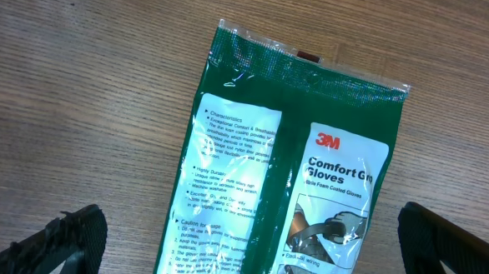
Query: lateral offset of the packet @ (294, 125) from the gripper fingers? Round it.
Result: About 0.02 m to the right.
Query: From the fingertips, how far forward (along the gripper axis) is the packet? Round it.
Result: Close to 0.08 m.
